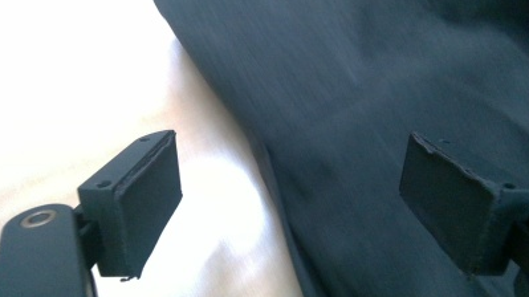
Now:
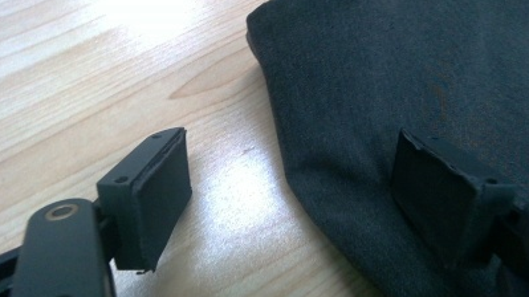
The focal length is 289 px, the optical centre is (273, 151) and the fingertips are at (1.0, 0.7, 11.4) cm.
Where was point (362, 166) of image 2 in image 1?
[229, 74]
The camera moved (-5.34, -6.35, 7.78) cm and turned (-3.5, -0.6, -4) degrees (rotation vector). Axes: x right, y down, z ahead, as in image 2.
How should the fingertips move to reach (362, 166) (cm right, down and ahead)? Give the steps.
In image 1: (229, 74)
Lens distortion: small
Corrected for the turn = (229, 74) rotated by (3.5, 0.6, 4) degrees = (237, 52)
Parallax in x = 237 - 362 = -125 px
Pixels from centre = 237 - 273 = -36 px
Depth = (focal length × move right - pixels from centre × move ahead) / parallax = (289 × (-5.34) - (-36) × 7.78) / (-125) = (-1543.26 - (-280.08)) / (-125) = -1263.18 / (-125) = 10.1 cm
Right of the camera = (x - centre x) × depth / focal length = (362 - 273) × 10.1 / 289 = 3.1 cm
Down from the camera = (y - centre y) × depth / focal length = (166 - 151) × 10.1 / 289 = 0.5 cm
Offset = (right, down, depth) - fingertips = (3.1, 0.5, 10.1) - (1.0, 0.7, 11.4) = (2.1, -0.2, -1.3) cm
Between the fingers? maybe
